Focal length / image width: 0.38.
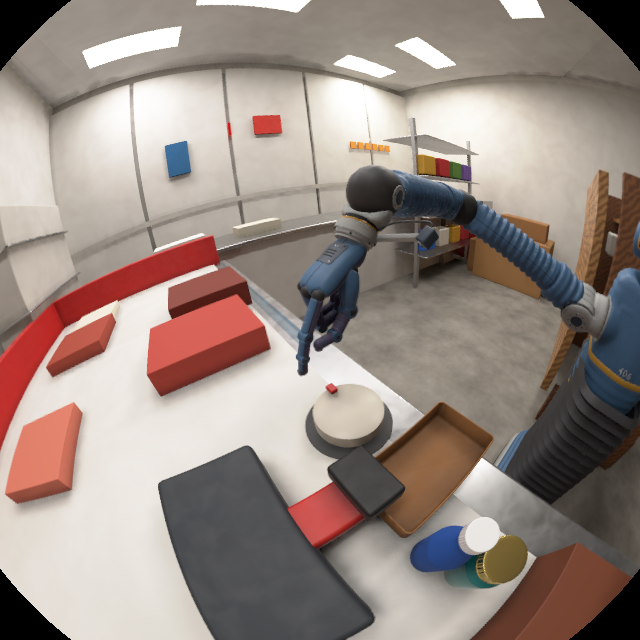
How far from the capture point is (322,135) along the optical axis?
317.8 centimetres

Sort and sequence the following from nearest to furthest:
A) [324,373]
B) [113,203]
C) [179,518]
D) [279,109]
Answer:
[179,518] → [324,373] → [113,203] → [279,109]

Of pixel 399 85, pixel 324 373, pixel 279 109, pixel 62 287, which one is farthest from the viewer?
pixel 399 85

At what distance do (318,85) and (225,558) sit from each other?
4.841 metres

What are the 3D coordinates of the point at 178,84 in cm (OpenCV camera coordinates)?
(-186.1, -309.7, 173.0)

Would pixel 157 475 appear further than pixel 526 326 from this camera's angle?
No

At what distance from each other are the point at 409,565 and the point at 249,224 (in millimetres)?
2561

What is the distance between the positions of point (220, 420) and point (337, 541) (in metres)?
0.337

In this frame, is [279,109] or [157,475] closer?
[157,475]

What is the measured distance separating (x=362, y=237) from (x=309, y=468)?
0.373 m

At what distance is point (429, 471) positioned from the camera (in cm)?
32.1

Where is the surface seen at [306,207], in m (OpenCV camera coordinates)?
(-0.215, -1.789, 3.603)

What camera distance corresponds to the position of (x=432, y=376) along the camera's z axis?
1.724 m

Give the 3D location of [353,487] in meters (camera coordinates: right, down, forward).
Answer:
(0.040, 0.200, 0.242)

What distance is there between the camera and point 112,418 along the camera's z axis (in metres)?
0.451

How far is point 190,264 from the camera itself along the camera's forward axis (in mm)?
1499

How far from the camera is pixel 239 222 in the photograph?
313.6cm

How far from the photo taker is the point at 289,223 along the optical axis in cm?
258.9

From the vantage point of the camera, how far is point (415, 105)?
3.482m

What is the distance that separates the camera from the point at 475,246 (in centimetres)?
311.2

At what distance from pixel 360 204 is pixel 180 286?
940 mm

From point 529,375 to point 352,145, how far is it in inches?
164.94
